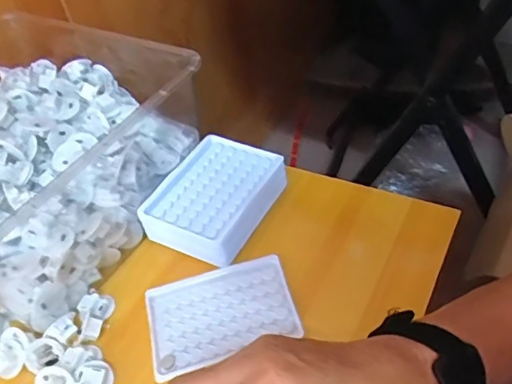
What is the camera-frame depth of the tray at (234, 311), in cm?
47.0
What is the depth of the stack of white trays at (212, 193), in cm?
53.2
